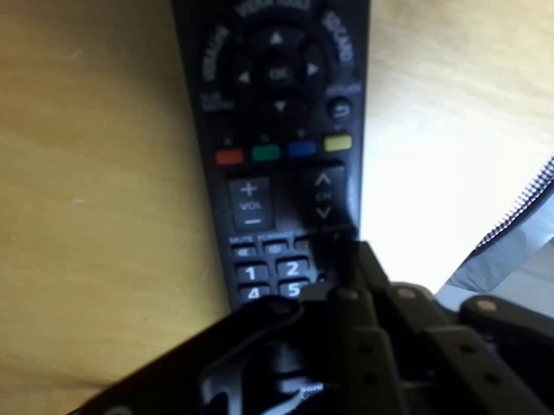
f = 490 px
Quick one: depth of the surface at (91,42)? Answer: 14.3 cm
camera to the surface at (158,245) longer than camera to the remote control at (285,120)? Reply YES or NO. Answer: YES
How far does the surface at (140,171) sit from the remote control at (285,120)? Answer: 5.8 cm
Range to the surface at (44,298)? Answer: 20.1 cm
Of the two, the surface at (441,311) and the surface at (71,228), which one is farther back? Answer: The surface at (71,228)
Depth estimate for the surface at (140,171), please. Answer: 16.8 cm
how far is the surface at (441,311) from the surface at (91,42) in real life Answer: 12.3 cm
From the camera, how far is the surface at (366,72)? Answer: 13.8 cm
